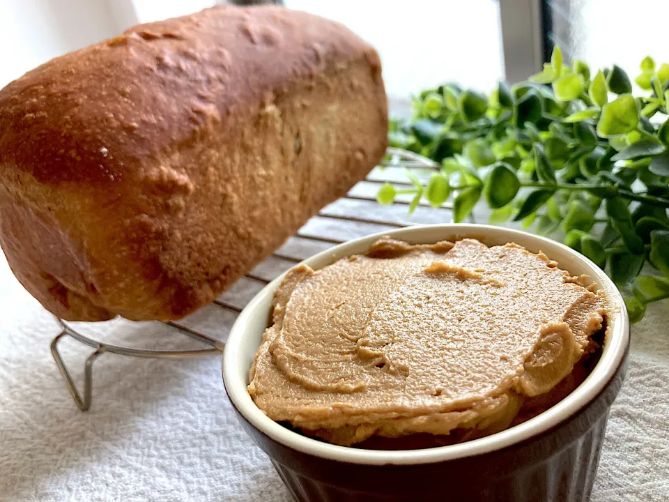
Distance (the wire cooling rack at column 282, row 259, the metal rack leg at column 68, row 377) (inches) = 4.1
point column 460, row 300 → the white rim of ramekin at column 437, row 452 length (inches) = 1.8
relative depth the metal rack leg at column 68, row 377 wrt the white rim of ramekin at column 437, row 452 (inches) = 3.8
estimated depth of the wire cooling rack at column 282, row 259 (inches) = 14.6
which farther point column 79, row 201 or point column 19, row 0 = point column 19, row 0
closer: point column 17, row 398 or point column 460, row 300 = point column 460, row 300
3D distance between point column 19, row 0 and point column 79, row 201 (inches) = 11.3
